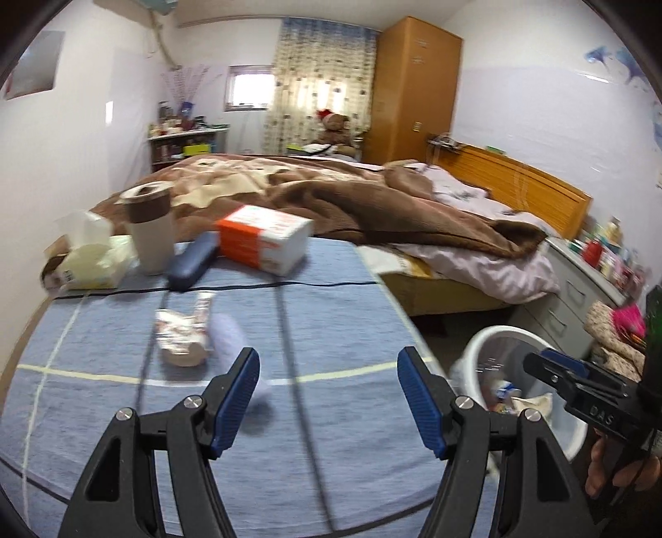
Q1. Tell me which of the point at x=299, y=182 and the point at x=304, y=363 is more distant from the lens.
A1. The point at x=299, y=182

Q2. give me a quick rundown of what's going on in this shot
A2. it's a bedroom seen past two black gripper fingers with blue pads, with a cloth-covered surface up front holding tissues, a tumbler, a box and a few small items. behind it there's an unmade bed, a tall wooden wardrobe and a curtained window. a second gripper held by a hand shows at the right, near a lined trash bin.

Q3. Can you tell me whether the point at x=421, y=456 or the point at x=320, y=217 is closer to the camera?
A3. The point at x=421, y=456

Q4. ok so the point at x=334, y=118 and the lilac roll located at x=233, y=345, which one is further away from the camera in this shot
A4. The point at x=334, y=118

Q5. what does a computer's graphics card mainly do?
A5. it mainly renders the images and video that get shown on the screen.

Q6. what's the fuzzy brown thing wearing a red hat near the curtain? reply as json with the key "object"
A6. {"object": "teddy bear"}

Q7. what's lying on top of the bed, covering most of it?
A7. a rumpled brown blanket is spread over the bed.

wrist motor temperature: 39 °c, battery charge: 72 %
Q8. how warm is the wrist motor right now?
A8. the wrist motor is at 39 °c.

